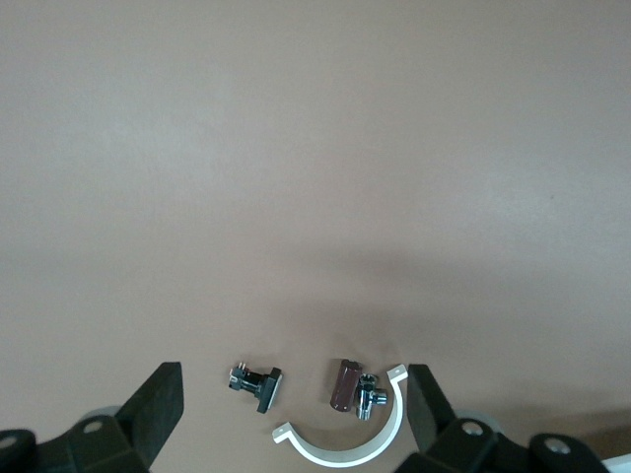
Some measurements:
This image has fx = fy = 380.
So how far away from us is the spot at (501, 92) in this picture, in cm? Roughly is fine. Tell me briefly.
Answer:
The distance between the lens and the spot at (501, 92) is 49 centimetres.
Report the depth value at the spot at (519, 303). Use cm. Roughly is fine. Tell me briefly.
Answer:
The spot at (519, 303) is at a depth of 53 centimetres.
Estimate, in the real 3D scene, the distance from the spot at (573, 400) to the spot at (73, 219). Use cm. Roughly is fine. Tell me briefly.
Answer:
The 3D distance between the spot at (573, 400) and the spot at (73, 219) comes to 73 centimetres.
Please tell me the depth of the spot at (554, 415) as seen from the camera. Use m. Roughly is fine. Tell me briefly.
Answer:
The range from the camera to the spot at (554, 415) is 0.55 metres.
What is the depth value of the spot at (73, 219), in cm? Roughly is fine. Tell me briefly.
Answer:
The distance from the camera to the spot at (73, 219) is 47 centimetres.
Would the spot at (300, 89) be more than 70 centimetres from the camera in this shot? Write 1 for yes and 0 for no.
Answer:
0
